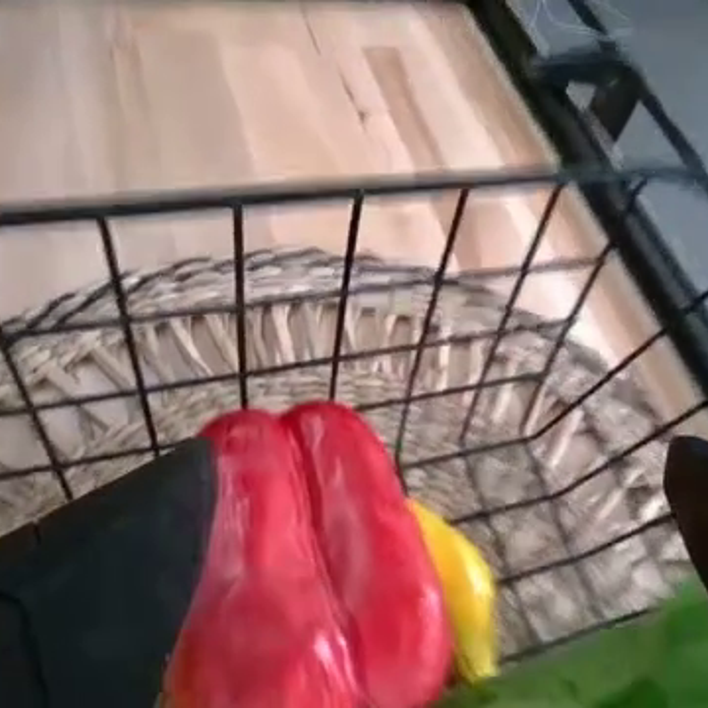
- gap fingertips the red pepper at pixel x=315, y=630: 2 in.
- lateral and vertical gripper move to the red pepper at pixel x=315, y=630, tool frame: Left by 1 in; down by 2 in.
